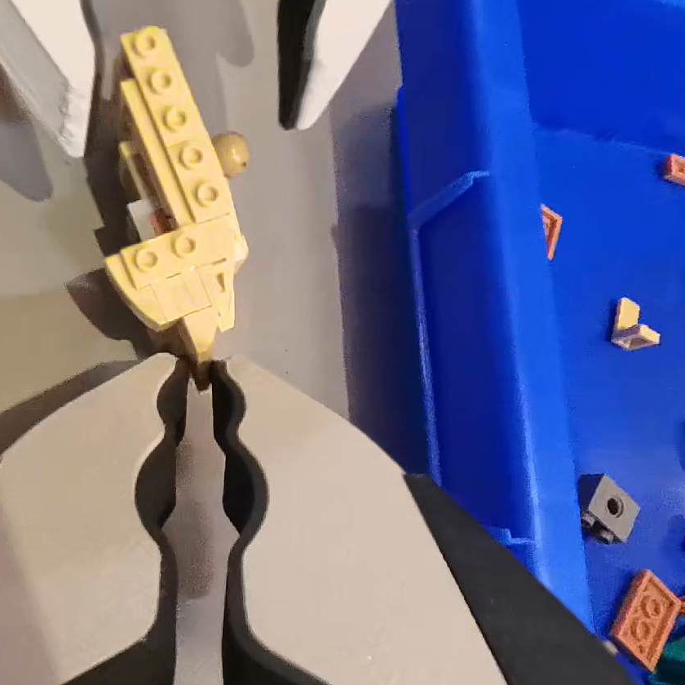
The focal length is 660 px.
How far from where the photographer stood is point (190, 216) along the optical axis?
0.137 m

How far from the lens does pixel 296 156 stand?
0.631ft

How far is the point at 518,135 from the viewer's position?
16.1 cm

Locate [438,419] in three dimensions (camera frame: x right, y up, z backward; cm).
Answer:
(2.1, -2.0, -16.1)

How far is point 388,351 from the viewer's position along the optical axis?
0.193 meters

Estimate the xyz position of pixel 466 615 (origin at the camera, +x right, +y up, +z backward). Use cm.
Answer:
(1.3, -3.2, -7.7)

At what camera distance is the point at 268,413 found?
108 mm

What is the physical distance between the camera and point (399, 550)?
8.5 cm

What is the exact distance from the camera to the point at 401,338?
0.643 feet

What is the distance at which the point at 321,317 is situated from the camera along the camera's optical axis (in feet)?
0.602

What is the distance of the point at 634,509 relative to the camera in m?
0.210

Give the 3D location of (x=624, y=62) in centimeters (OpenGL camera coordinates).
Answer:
(7.8, 7.9, -22.5)
